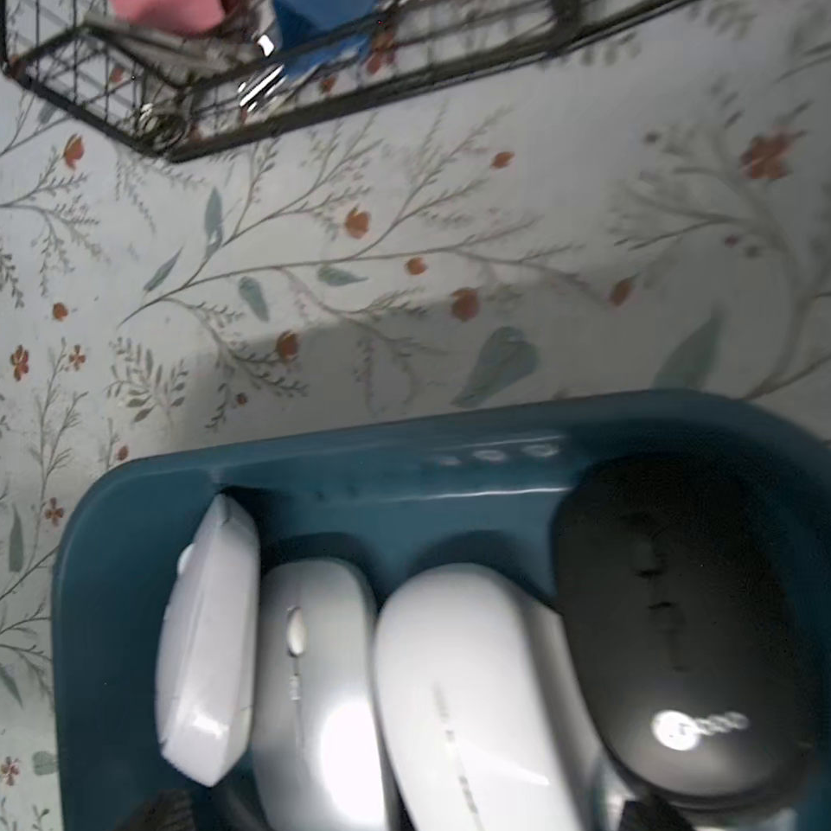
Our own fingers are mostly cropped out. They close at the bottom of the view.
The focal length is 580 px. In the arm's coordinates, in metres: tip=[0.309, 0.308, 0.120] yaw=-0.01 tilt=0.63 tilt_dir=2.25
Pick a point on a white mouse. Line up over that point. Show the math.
White mouse: at (479, 741)
Spot straight below the gripper: (537, 677)
Gap right in the picture ≈ -0.017 m
Gap up in the picture ≈ -0.019 m
Picture right, in the arm's axes = (cos(yaw), sin(yaw)) = (cos(-0.01), sin(-0.01)) = (1.000, -0.010)
Picture up, in the arm's axes = (-sin(yaw), cos(yaw)) = (0.010, 1.000)
Move = gap right × picture right + gap up × picture up = -0.017 × (1.000, -0.010) + (-0.019) × (0.010, 1.000) = (-0.017, -0.019) m
Goal = tip + move = (0.309, 0.308) + (-0.017, -0.019) = (0.292, 0.289) m
Distance to move = √((-0.017)² + (-0.019)²) = 0.025 m
Lined up to begin with (within 0.02 m)? 0.025 ≥ 0.02, so no
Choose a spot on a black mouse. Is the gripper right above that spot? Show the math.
Black mouse: at (680, 642)
Spot straight below the gripper: (537, 677)
Gap right in the picture ≈ 0.039 m
Gap up in the picture ≈ 0.013 m
Picture right, in the arm's axes = (cos(yaw), sin(yaw)) = (cos(-0.01), sin(-0.01)) = (1.000, -0.010)
Picture up, in the arm's axes = (-sin(yaw), cos(yaw)) = (0.010, 1.000)
Move = gap right × picture right + gap up × picture up = 0.039 × (1.000, -0.010) + 0.013 × (0.010, 1.000) = (0.039, 0.013) m
Goal = tip + move = (0.309, 0.308) + (0.039, 0.013) = (0.348, 0.321) m
Distance to move = √(0.039² + 0.013²) = 0.041 m
Lined up (within 0.02 m)? 0.041 ≥ 0.02, so no
